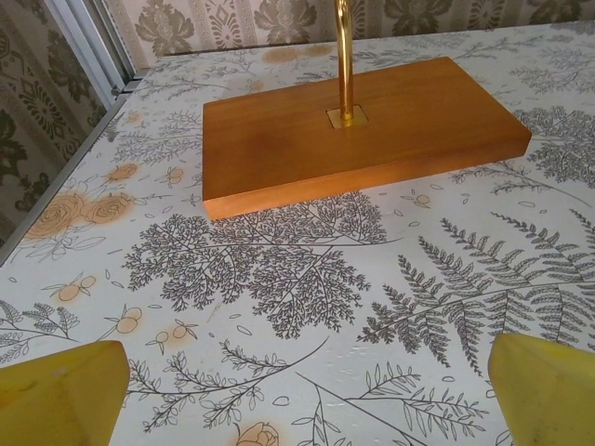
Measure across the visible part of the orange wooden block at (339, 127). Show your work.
Physical size ≈ 20.9 cm
Edges: (203, 156), (492, 96)
Size in pixels = sqrt((492 - 203)^2 + (156 - 96)^2) = 295 px
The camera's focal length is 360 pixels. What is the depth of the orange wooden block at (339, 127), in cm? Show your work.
Depth = focal length * physical size / size in pixels = 360 * 20.9 / 295 = 25.5 cm
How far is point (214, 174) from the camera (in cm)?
23.5
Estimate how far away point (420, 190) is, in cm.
22.8
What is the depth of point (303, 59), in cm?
37.2
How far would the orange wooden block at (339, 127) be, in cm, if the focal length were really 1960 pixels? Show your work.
Depth = focal length * physical size / size in pixels = 1960 * 20.9 / 295 = 138.9 cm
